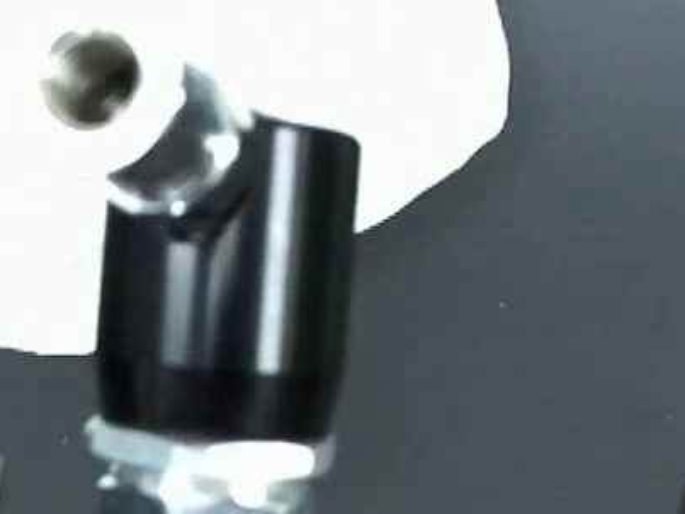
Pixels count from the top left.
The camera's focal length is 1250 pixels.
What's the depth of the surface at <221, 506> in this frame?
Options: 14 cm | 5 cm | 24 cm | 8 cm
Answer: 14 cm
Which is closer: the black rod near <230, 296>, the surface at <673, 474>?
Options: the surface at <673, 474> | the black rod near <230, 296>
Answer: the black rod near <230, 296>
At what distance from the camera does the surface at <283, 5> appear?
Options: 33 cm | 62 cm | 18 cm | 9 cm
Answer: 33 cm
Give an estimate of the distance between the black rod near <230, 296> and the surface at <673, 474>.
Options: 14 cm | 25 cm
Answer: 25 cm
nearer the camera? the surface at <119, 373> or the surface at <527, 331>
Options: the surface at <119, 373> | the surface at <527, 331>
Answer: the surface at <119, 373>
